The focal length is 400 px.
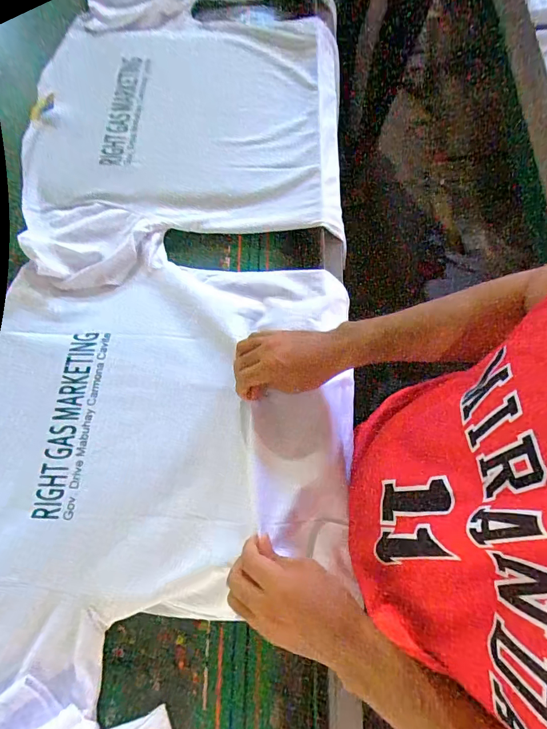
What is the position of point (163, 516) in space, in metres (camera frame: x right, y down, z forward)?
(-0.131, 0.181, 0.482)

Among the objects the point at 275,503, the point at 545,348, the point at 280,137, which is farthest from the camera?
the point at 280,137

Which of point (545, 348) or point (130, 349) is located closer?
point (545, 348)

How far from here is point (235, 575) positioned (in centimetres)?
39.8

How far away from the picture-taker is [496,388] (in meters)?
0.28

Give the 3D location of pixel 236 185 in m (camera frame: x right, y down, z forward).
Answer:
(-0.062, -0.300, 0.679)

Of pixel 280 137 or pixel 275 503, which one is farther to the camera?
pixel 280 137

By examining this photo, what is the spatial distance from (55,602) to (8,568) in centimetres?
7.0

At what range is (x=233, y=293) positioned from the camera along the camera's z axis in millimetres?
610

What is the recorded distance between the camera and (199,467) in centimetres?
49.5

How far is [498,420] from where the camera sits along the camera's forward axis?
0.27m

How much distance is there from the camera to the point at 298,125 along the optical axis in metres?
0.69

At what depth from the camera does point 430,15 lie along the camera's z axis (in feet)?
3.04

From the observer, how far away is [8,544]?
49.4 centimetres

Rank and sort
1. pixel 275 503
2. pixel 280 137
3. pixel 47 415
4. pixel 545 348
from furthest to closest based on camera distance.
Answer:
pixel 280 137
pixel 47 415
pixel 275 503
pixel 545 348

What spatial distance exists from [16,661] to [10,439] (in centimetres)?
25.9

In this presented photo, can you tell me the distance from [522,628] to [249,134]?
72.4 centimetres

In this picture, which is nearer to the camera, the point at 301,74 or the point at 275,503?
the point at 275,503

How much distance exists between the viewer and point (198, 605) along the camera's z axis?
1.550 ft

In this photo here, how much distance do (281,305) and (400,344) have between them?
19.3 cm

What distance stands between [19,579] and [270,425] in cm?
34.6

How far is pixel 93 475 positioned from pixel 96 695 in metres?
0.24

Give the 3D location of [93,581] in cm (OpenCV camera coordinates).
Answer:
(-21.1, 25.6, 47.6)
